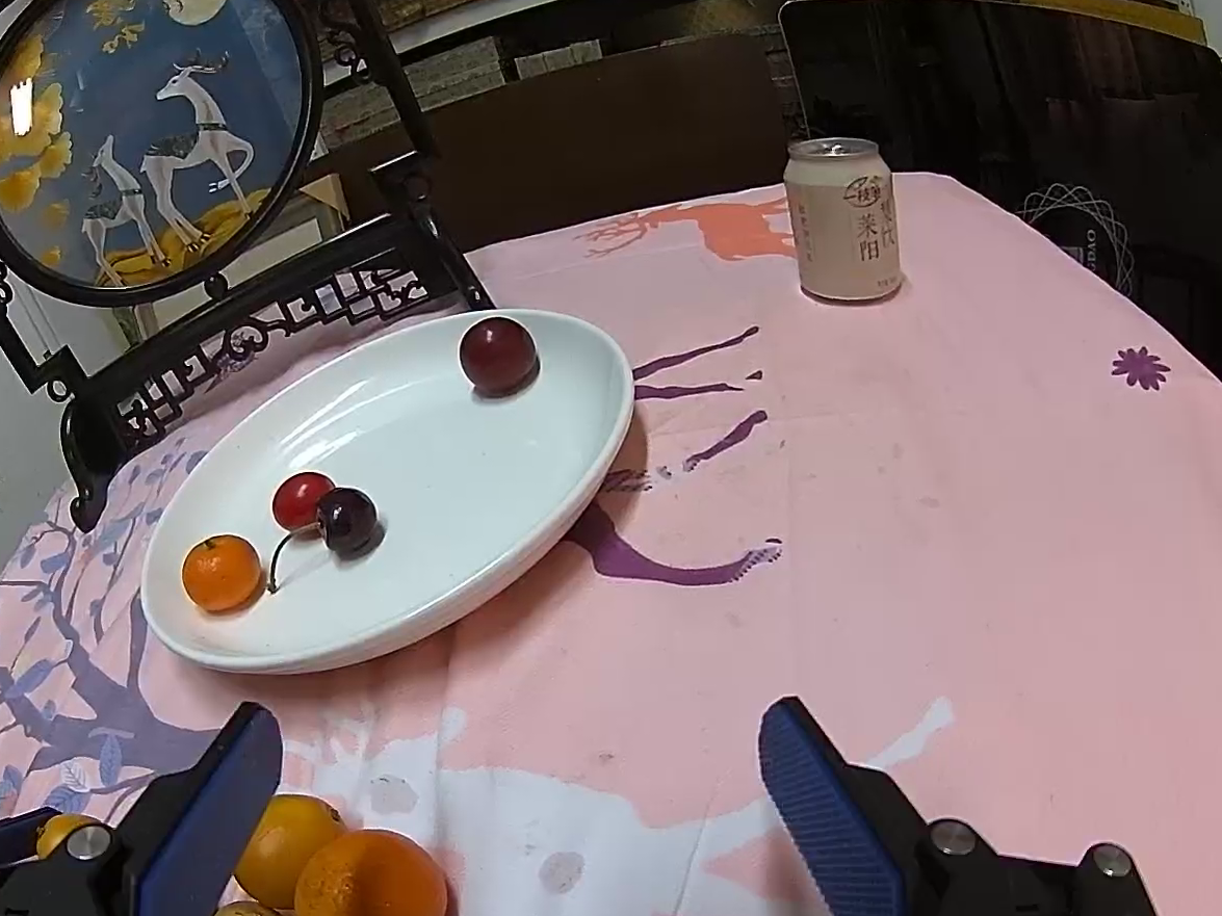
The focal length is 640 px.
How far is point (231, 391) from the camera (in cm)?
51.3
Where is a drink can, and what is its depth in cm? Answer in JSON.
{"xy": [843, 220], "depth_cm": 28.8}
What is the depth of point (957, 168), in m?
0.757
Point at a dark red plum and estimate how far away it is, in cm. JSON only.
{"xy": [498, 356], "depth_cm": 32.8}
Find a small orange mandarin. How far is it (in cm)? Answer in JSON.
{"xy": [219, 572], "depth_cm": 26.5}
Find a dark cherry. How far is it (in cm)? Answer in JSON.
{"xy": [347, 522], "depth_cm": 27.2}
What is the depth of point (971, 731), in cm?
14.0
